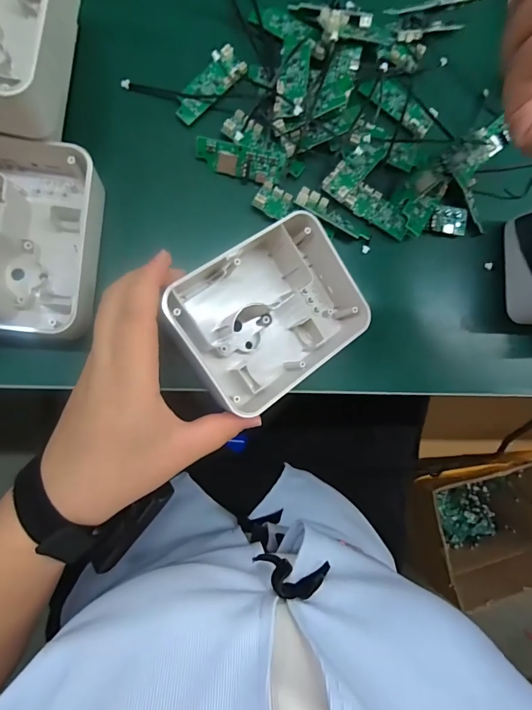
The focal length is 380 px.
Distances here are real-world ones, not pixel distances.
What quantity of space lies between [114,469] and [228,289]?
144mm

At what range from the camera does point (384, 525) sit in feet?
1.674

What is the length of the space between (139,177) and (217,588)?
0.985 ft

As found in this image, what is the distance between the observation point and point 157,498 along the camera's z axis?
26.6cm

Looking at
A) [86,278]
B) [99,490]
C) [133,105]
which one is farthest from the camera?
[133,105]

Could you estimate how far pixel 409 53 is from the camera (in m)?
0.333

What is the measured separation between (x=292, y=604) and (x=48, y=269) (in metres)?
0.281

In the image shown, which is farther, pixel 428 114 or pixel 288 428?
pixel 288 428

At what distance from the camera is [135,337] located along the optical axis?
0.211 m

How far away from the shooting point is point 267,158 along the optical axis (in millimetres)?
300

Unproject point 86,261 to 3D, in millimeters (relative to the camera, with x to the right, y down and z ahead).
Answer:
(-121, -63, 254)

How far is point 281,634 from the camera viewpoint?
210 millimetres

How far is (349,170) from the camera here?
31.3 cm

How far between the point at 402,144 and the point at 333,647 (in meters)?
0.372

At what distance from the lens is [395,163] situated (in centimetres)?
32.3

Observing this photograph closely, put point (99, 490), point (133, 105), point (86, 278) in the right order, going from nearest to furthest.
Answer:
point (99, 490) → point (86, 278) → point (133, 105)

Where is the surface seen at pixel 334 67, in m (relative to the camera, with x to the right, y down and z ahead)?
(0.056, -0.235, 0.310)

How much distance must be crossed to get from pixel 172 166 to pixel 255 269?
112mm

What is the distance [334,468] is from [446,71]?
461 millimetres

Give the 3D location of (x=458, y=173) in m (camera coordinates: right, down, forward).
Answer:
(0.166, -0.156, 0.325)

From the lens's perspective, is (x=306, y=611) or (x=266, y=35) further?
(x=266, y=35)

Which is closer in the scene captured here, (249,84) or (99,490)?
(99,490)

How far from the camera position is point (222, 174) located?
30.8 cm
